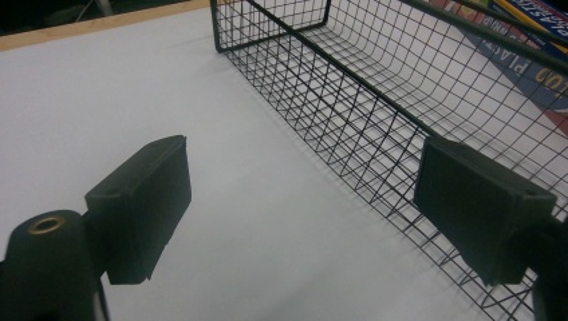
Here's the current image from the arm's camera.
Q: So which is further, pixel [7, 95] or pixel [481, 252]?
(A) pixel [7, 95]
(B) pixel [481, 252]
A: (A) pixel [7, 95]
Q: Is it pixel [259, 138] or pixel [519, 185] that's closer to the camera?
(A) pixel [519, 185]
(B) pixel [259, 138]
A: (A) pixel [519, 185]
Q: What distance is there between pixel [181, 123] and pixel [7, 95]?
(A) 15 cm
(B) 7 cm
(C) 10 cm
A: (A) 15 cm
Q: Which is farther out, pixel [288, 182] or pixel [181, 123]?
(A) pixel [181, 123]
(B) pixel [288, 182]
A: (A) pixel [181, 123]
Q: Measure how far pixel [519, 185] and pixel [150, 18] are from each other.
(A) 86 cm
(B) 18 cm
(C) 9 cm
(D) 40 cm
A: (D) 40 cm
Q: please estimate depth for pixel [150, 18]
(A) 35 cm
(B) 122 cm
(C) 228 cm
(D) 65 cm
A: (A) 35 cm
